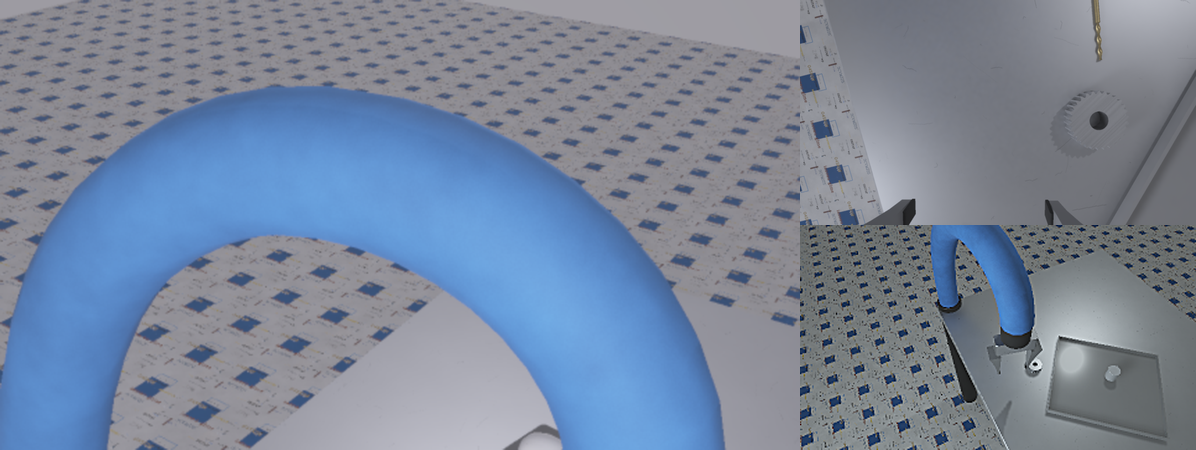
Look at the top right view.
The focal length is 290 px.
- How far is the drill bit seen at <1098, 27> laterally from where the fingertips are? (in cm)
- 8.8 centimeters right to line up with the drill bit seen at <1098, 27>.
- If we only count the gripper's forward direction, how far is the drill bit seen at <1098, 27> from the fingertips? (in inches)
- Approx. 3.3 inches.
